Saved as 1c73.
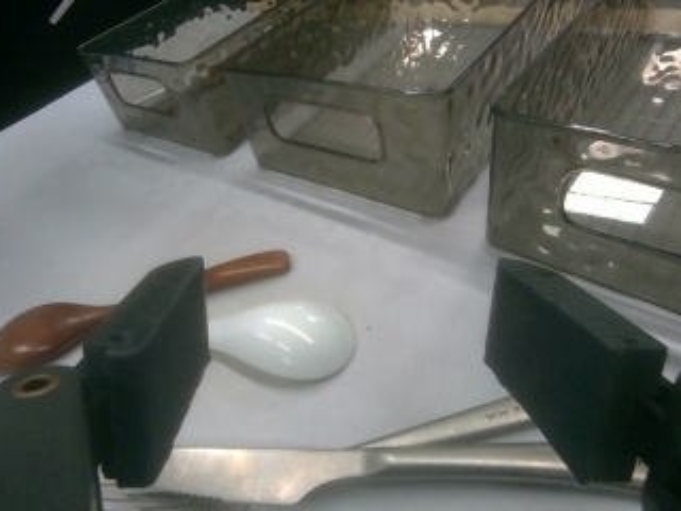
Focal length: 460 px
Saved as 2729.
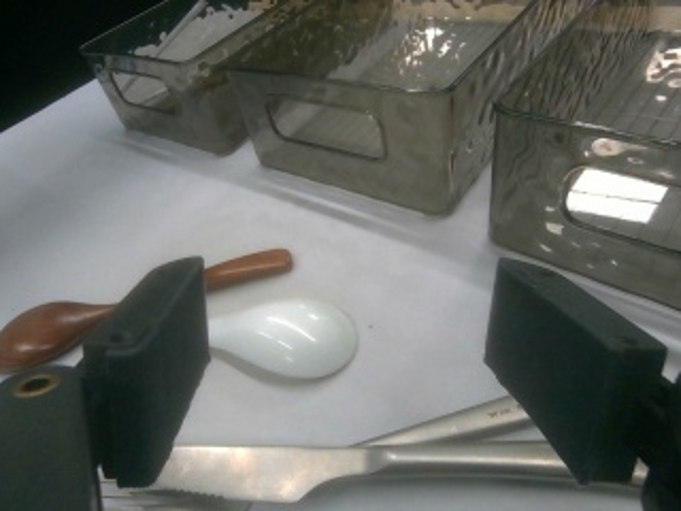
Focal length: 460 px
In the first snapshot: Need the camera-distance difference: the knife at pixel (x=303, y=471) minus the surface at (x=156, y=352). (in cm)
about 9.5 centimetres
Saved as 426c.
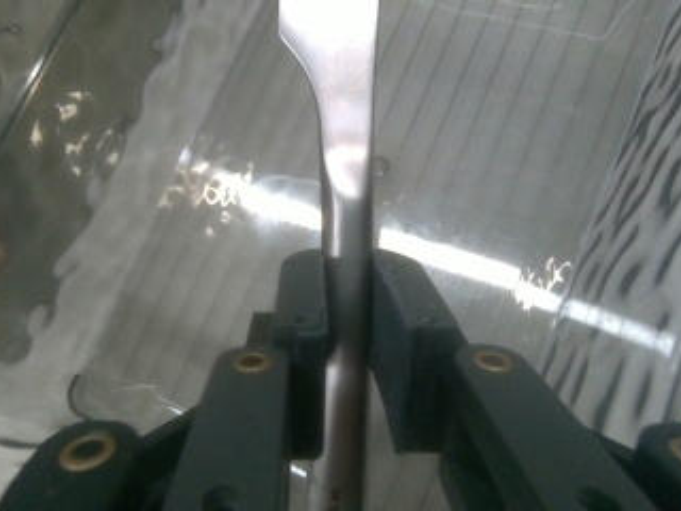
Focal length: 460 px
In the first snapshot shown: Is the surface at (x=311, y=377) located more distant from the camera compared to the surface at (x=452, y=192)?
nope
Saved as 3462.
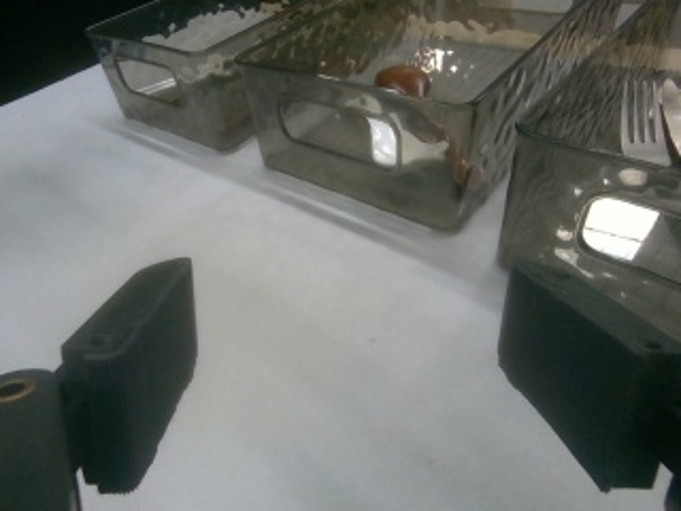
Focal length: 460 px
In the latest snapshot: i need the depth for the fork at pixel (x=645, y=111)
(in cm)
about 32.6 centimetres
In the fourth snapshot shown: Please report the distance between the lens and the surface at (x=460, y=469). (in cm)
about 17.1 centimetres
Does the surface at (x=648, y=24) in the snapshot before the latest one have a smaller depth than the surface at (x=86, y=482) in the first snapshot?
nope
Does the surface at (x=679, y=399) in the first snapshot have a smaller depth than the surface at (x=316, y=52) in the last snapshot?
yep
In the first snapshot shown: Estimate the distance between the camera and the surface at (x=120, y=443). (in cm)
about 6.9 centimetres
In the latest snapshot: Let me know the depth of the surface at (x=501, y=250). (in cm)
about 23.1 centimetres
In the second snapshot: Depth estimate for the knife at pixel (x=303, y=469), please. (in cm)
about 16.7 centimetres
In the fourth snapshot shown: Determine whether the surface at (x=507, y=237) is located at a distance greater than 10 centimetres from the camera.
yep
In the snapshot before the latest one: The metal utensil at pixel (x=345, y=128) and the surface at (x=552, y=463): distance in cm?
about 7.1 centimetres
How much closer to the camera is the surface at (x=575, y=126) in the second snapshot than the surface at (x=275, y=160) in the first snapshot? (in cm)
14.3 centimetres
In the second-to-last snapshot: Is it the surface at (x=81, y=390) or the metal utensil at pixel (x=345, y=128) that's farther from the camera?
the surface at (x=81, y=390)
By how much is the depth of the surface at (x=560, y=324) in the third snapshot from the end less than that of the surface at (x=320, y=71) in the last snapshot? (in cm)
28.1 centimetres
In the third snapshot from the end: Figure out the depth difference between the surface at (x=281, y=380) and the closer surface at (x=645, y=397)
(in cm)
about 14.0 centimetres
